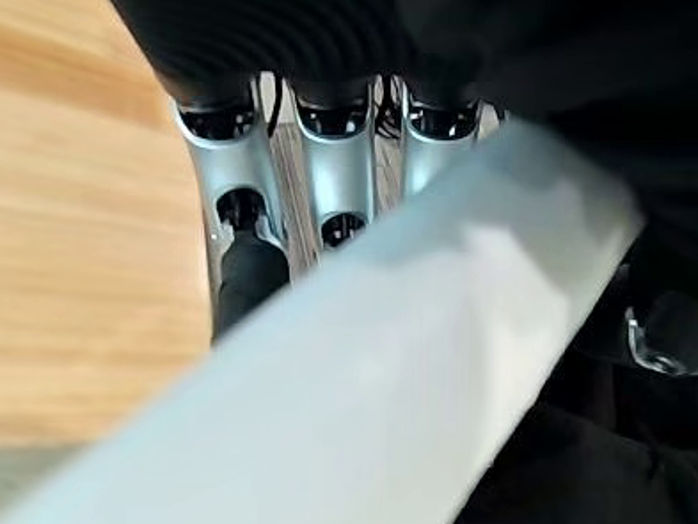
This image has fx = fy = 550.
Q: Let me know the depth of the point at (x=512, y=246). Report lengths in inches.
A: approx. 2.7 in
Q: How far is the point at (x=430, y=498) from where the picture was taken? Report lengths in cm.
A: approx. 6.4 cm
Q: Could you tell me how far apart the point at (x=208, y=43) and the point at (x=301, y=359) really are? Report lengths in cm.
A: approx. 4.4 cm
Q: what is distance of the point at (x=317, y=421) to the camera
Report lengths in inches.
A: approx. 2.5 in
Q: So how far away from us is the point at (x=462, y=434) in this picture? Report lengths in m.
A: approx. 0.066 m
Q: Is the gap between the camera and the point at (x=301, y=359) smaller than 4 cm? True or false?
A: false
